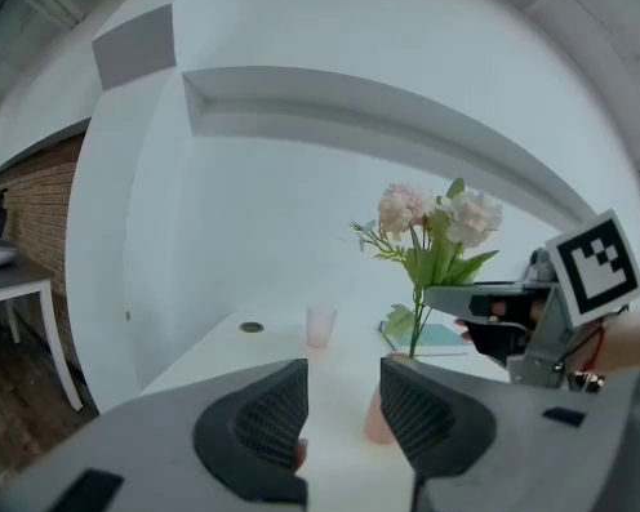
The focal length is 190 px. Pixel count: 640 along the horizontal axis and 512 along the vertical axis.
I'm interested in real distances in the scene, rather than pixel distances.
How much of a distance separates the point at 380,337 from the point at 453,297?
1.545 feet

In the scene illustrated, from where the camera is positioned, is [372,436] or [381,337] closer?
[372,436]

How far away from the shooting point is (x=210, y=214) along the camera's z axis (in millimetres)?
587

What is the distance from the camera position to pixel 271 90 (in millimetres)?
507

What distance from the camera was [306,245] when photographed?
0.597 meters

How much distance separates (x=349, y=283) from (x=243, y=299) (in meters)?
0.347

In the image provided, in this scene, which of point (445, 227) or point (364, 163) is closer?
point (445, 227)

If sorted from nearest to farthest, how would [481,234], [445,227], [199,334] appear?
[481,234]
[445,227]
[199,334]

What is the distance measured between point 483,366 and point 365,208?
0.586 m

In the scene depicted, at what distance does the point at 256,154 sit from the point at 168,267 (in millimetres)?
477

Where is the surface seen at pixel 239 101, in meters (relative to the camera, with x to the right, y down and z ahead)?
(-0.289, -0.532, 0.555)

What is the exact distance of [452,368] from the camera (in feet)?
1.281

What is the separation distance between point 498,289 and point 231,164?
0.703 metres

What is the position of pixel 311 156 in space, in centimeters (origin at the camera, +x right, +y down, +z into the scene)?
(-3.0, -31.0, 57.2)

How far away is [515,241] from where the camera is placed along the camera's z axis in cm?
59.1

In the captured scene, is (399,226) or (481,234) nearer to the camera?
(481,234)

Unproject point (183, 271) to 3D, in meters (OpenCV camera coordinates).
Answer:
(-0.464, 0.050, 0.601)

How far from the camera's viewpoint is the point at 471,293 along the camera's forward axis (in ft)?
0.435

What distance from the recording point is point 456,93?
399 mm

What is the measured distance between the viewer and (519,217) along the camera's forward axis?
22.95 inches

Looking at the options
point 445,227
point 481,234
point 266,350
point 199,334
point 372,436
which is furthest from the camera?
point 199,334

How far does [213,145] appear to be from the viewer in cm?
56.8

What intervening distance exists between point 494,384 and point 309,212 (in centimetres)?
57.7
